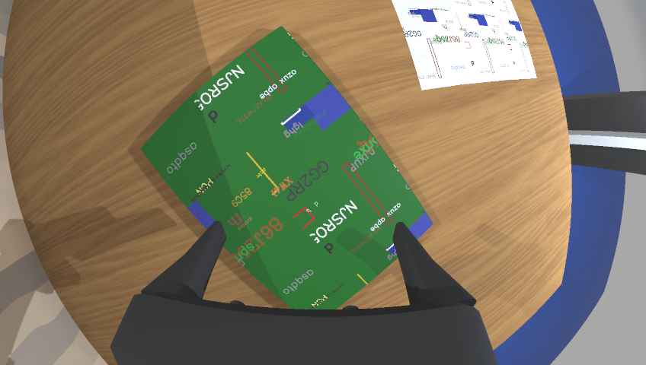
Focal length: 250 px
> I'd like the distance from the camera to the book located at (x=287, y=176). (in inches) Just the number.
6.8
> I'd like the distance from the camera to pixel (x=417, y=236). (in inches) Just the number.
7.8
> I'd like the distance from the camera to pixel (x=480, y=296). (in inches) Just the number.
9.6
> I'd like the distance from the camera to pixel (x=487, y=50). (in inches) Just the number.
7.9
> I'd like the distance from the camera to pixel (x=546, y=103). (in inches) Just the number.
9.0
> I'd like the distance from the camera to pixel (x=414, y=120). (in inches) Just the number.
7.6
